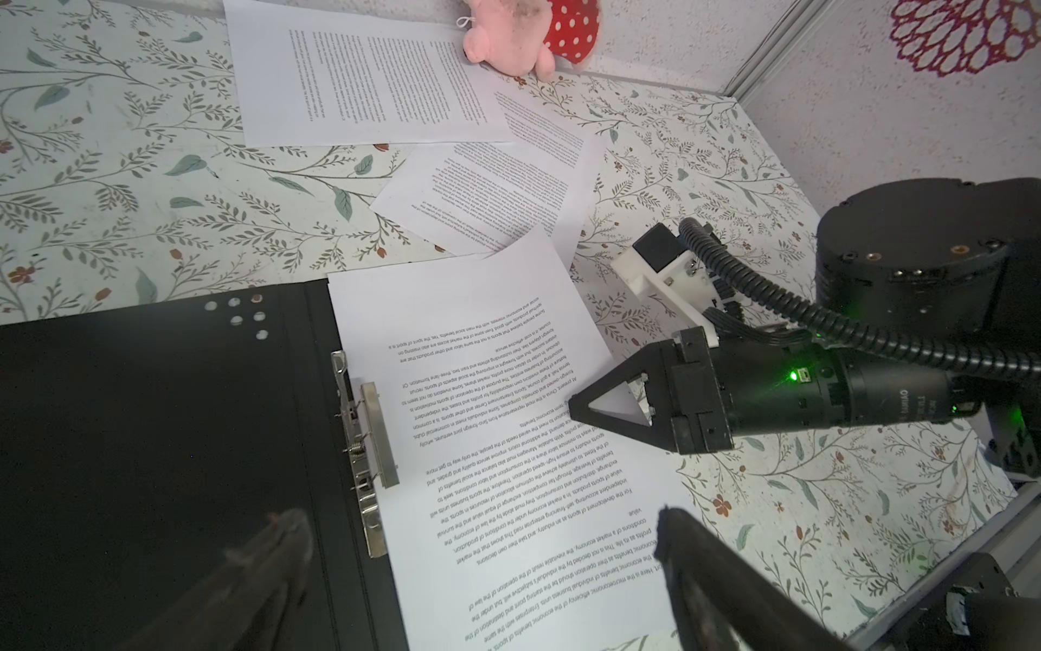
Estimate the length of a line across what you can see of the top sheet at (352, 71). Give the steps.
Physical span ≈ 30.0 cm
Opposite edges: (235, 73), (484, 69)
Span in the image = √((484 − 235)² + (73 − 69)²) = 249 px
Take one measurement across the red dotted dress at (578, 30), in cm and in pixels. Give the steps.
Physical span ≈ 6.7 cm
Opposite edges: (550, 27), (598, 33)
Span in the image = √((598 − 550)² + (33 − 27)²) = 48 px
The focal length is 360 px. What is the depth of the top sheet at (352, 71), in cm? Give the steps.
Depth = focal length × physical span / span in the image = 360 × 30.0 / 249 = 43.4 cm
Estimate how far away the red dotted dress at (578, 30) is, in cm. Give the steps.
Depth = focal length × physical span / span in the image = 360 × 6.7 / 48 = 50.2 cm
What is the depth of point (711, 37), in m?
0.665
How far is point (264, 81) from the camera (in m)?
0.384
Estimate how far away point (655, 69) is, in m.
0.685
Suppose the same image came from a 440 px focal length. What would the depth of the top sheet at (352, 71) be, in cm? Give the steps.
Depth = focal length × physical span / span in the image = 440 × 30.0 / 249 = 53.0 cm
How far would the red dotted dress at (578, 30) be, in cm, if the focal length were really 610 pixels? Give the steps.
Depth = focal length × physical span / span in the image = 610 × 6.7 / 48 = 85.1 cm
